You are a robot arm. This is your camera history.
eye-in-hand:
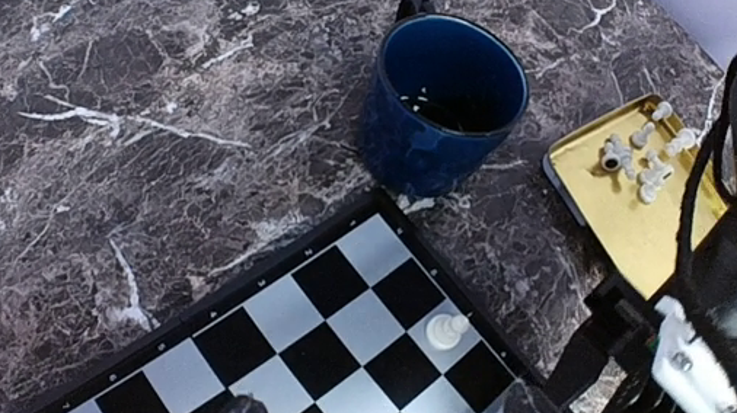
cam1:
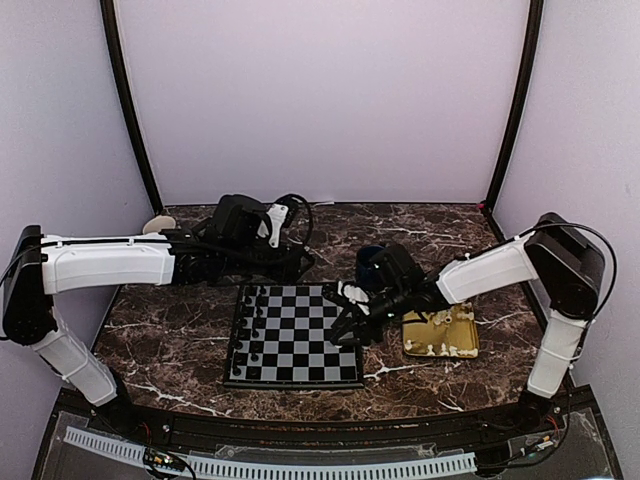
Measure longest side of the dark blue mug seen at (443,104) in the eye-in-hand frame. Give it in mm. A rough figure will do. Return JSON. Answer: {"value_mm": 117}
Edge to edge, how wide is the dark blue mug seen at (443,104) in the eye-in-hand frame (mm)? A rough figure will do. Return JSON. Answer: {"value_mm": 77}
